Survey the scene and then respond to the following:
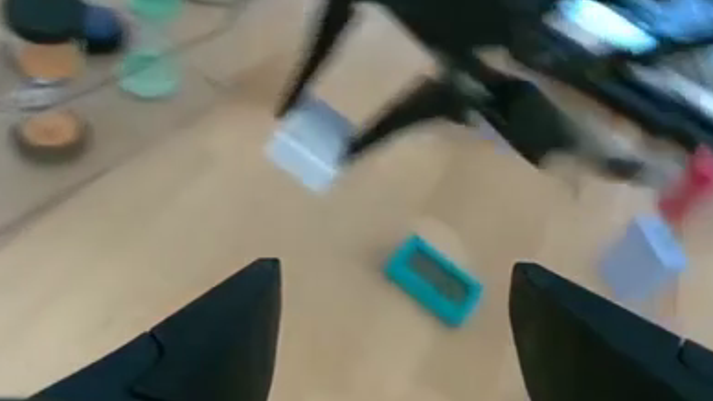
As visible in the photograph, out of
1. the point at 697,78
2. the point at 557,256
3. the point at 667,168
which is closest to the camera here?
the point at 557,256

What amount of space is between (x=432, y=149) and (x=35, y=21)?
12.53 inches

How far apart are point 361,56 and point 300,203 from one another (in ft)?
0.702

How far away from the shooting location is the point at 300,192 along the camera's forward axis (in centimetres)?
42.9

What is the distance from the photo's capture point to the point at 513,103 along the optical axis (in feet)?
0.940

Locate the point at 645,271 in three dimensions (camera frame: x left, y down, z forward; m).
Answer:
(-0.205, 0.050, 0.428)

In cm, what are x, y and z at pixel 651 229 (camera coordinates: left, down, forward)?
(-21.6, 2.1, 44.2)

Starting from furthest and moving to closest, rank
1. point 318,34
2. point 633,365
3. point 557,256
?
point 557,256 > point 318,34 > point 633,365

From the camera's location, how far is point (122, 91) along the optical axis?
0.437 metres

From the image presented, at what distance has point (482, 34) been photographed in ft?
0.843

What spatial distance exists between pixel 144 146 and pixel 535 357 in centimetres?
36.5

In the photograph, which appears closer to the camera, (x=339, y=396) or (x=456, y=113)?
(x=456, y=113)

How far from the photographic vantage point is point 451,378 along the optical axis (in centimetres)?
36.8

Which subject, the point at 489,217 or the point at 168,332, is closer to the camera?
the point at 168,332

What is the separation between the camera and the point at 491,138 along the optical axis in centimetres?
55.3

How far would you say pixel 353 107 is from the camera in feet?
1.697

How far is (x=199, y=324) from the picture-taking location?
77 mm

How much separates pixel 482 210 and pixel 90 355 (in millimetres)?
306

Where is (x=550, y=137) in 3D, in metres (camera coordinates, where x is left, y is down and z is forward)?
(-0.094, -0.031, 0.290)

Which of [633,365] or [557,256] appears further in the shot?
[557,256]

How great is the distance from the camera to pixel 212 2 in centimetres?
54.9

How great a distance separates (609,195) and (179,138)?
0.385 m
